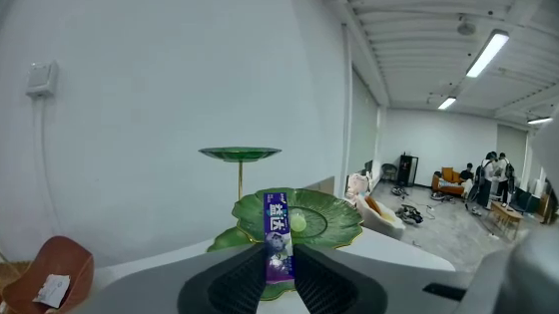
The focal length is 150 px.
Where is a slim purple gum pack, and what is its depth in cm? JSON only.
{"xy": [279, 265], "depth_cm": 10.1}
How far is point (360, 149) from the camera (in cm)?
271.5
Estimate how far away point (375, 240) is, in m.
0.400
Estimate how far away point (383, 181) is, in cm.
454.2
